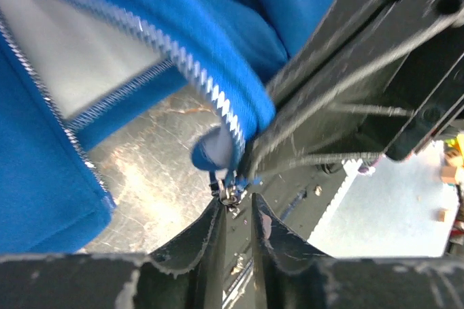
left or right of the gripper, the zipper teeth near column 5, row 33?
Left
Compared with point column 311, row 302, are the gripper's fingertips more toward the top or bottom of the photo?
Top
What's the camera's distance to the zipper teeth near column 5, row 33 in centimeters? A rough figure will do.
15 cm
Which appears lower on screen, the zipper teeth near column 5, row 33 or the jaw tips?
The jaw tips
